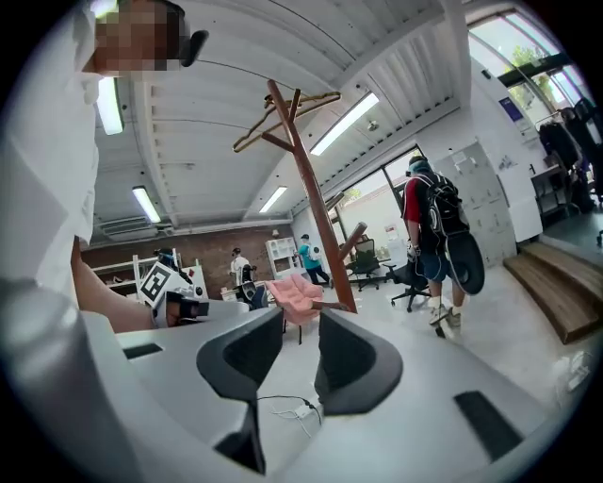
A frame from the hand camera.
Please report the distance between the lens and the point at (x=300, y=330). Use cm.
185.7 centimeters
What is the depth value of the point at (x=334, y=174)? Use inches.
141.1 inches
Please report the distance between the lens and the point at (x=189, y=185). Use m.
2.231 meters
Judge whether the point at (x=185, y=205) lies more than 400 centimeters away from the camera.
no
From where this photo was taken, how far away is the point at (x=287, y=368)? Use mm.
1203 millimeters
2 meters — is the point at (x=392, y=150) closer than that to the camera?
no
